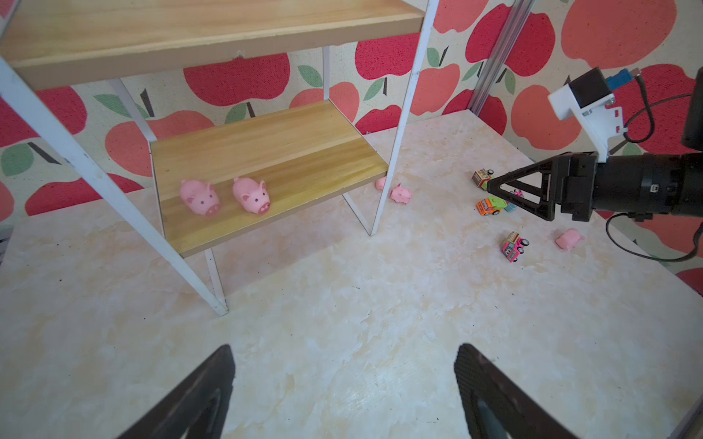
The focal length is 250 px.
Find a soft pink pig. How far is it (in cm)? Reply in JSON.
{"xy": [250, 191], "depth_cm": 28.2}
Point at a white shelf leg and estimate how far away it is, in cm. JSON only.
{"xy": [74, 154], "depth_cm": 15.5}
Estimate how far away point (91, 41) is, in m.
0.14
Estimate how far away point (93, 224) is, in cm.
45.4
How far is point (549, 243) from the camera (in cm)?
50.8
